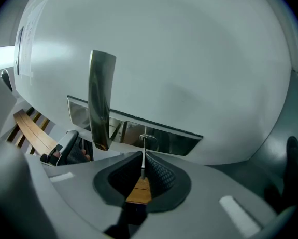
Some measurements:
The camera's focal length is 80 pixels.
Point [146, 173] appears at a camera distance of 100 mm.
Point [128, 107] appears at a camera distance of 134 mm.
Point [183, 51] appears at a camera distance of 84 mm.
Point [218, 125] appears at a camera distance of 149 mm.
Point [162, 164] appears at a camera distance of 74 mm.
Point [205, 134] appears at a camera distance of 162 mm.
